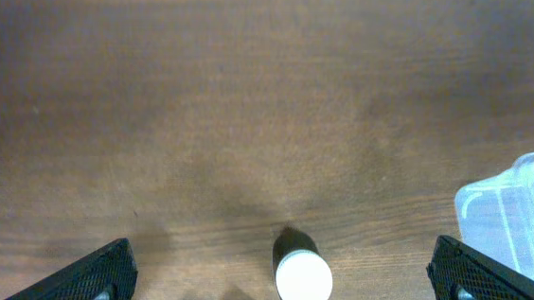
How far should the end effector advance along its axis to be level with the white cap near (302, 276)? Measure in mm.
Roughly 46 millimetres ahead of the tips.
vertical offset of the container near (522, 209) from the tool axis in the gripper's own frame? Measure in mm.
You'd move 109 millimetres down.
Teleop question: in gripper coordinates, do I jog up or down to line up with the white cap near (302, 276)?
You'd move down.
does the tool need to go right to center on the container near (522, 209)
yep
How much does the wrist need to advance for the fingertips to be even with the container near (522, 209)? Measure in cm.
16.3 centimetres.
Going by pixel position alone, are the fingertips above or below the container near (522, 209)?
The fingertips appear below the container near (522, 209) in the 2D image.
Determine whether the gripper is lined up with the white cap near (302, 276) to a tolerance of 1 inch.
nope
